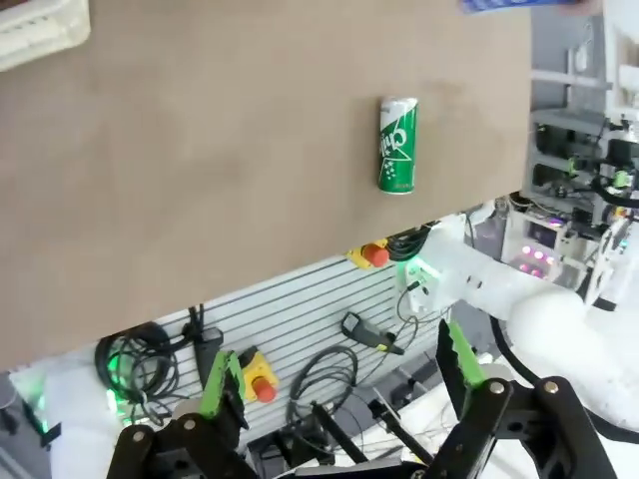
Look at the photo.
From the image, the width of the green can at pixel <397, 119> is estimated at 1.9 in.
